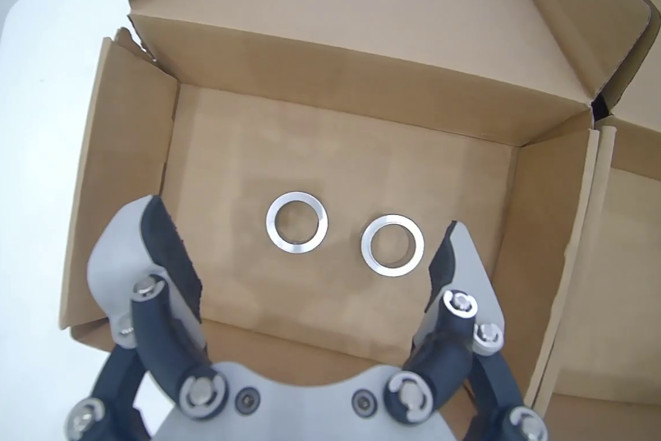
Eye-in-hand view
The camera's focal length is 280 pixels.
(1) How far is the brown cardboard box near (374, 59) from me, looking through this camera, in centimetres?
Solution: 16.8 cm
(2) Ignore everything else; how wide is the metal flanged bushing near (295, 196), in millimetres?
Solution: 49 mm
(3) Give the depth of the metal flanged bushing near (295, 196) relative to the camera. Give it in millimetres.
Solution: 220 mm
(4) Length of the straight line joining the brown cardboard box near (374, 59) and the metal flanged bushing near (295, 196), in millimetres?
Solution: 110 mm
